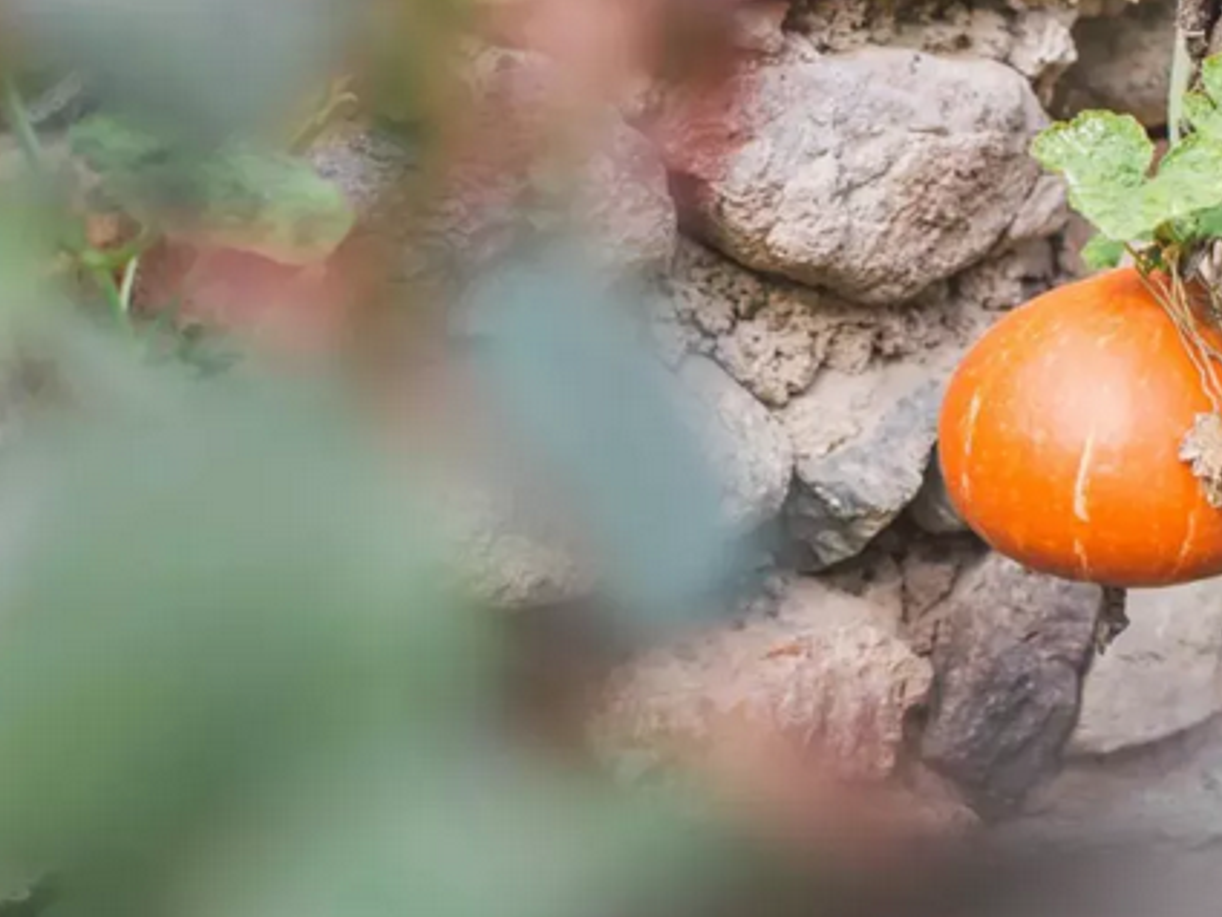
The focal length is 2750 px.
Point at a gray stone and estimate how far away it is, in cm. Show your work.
Pixel: (860, 168)
Endpoints: (675, 183), (1027, 154)
Size in pixels = √((1027 − 675)² + (183 − 154)²) = 353 px
Physical size ≈ 22.9 cm
Depth = focal length × physical size ÷ size in pixels = 2750 × 22.9 ÷ 353 = 178.4 cm
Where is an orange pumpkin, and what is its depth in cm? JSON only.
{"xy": [1108, 436], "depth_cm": 143.2}
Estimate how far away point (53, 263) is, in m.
0.897
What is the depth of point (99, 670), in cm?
84.7
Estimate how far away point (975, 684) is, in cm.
194.6
